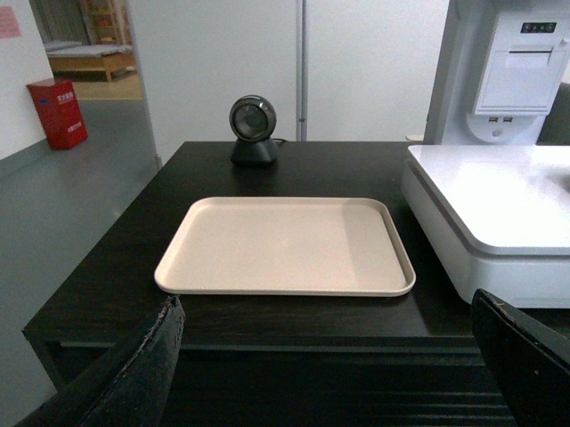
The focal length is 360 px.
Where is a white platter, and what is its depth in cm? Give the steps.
Pixel: (234, 245)
Edge pixels: (170, 244), (403, 247)
Apparent span = sqrt((403 - 170)^2 + (247 - 244)^2) = 233 px
Actual span: about 30.3 cm
Distance from the camera = focal length * actual span / apparent span = 360 * 30.3 / 233 = 46.8 cm
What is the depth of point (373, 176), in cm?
68.1
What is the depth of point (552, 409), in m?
0.071
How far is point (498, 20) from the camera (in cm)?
51.6
